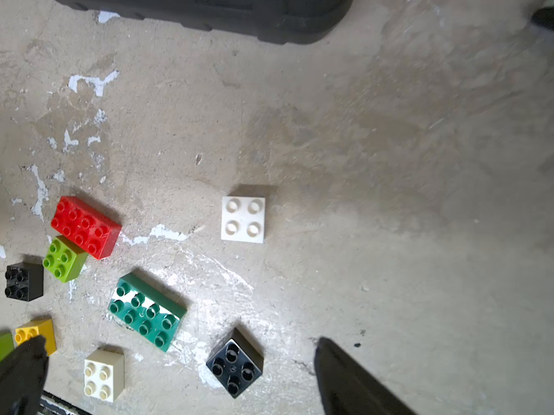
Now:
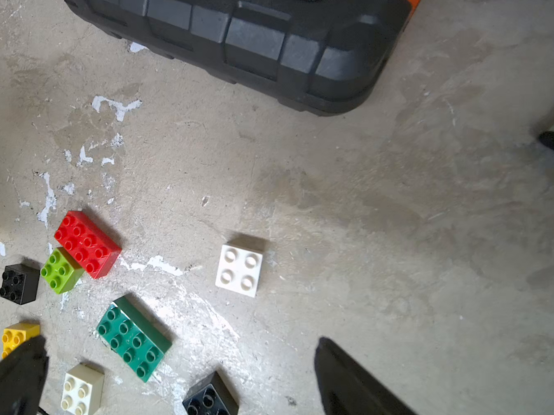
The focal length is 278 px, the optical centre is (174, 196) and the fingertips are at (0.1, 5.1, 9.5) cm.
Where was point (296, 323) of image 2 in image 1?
[310, 262]
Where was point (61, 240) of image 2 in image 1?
[58, 227]
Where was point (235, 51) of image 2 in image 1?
out of view
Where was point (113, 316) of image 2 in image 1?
[123, 292]
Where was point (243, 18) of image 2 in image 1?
out of view
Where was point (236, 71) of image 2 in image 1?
[209, 10]
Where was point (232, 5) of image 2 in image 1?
out of view
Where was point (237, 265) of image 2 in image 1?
[241, 214]
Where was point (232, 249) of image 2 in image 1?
[233, 199]
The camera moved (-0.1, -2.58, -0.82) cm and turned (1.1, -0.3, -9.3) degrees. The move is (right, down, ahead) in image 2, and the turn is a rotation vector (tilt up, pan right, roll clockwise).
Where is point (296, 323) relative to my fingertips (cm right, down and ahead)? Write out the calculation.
Match in image 1: (310, 262)
Lens distortion: small, but non-square pixels can throw off triangulation
Depth by eye ≈ 22.0 cm
Right of the camera ≈ 9.7 cm
Down from the camera ≈ 9.3 cm
From the fingertips = (right, down, depth) - fingertips = (9.7, 9.3, 22.0) - (0.1, 5.1, 9.5) = (9.6, 4.2, 12.5) cm
Would closing now pinch that exact spot? no
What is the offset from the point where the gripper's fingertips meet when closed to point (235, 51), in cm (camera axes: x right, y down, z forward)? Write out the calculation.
Match in image 1: out of view, so can't triangulate
Depth by eye ≈ 18.7 cm
Right of the camera ≈ 4.1 cm
Down from the camera ≈ -9.1 cm
From the fingertips = (right, down, depth) - fingertips = (4.1, -9.1, 18.7) - (0.1, 5.1, 9.5) = (4.0, -14.2, 9.2) cm
Would closing now pinch that exact spot? no
